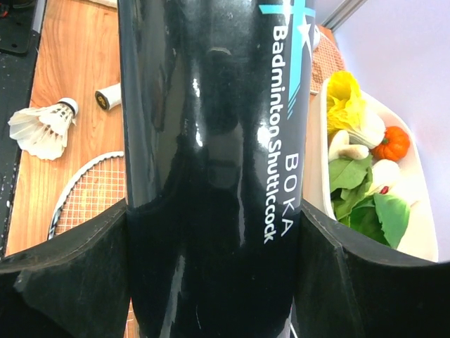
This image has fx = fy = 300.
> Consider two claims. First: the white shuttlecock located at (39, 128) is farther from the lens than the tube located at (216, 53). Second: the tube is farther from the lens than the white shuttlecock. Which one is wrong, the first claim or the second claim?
the second claim
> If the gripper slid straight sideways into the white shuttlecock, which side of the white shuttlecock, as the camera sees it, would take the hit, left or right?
right
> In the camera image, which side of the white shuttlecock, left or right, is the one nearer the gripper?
right
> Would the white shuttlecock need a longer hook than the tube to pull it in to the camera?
yes
